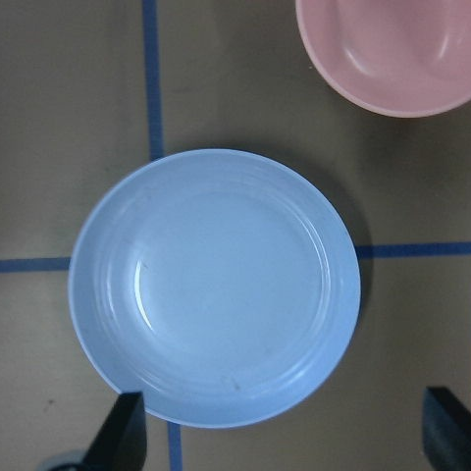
Operator: For the pink plate located at (403, 58), the stationary target, which direction must the blue plate located at (213, 275) be moved horizontally in the image?
[A] right
[B] left
Robot: [A]
Operator: Which direction on screen, down or up, brings the pink plate located at (403, 58) to the blue plate located at (213, 275)?
[A] up
[B] down
Robot: [B]
